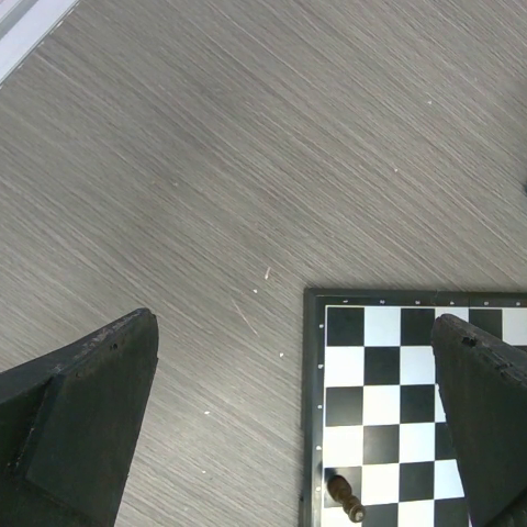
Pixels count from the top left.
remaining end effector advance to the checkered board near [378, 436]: 58 mm
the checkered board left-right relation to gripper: Right
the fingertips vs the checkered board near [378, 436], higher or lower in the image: Higher
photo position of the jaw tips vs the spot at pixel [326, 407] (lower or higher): Higher
